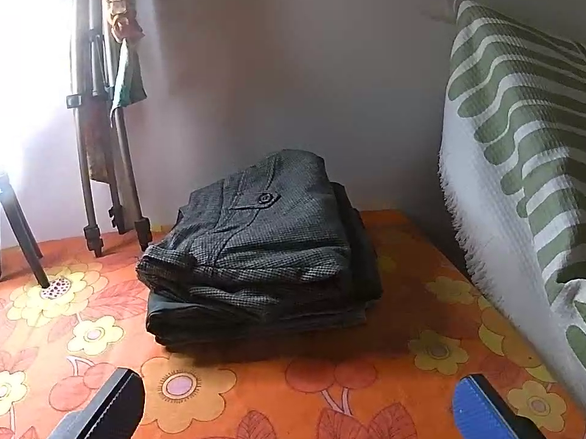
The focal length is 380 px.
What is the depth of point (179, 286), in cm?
35.8
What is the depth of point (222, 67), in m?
0.52
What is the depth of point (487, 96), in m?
0.48
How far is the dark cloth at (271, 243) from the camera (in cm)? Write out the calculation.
Actual size ≈ 24.3 cm
Endpoints: (139, 263), (364, 230)
Apparent size = √((364 − 139)² + (263 − 230)²) = 227 px
Distance = focal length × actual size / apparent size = 380 × 24.3 / 227 = 40.7 cm
